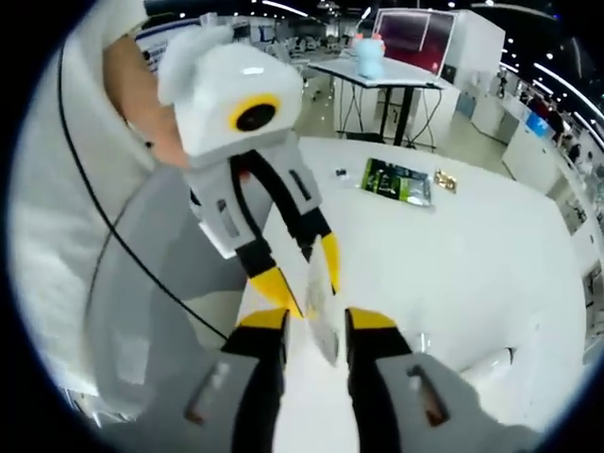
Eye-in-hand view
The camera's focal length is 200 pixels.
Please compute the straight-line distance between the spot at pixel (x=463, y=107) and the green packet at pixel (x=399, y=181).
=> It's about 396.8 cm.
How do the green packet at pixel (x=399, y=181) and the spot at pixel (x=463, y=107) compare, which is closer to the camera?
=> The green packet at pixel (x=399, y=181) sits closer.
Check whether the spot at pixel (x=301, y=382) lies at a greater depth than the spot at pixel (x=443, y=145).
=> No
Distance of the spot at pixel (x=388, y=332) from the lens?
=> Depth: 7.3 cm.
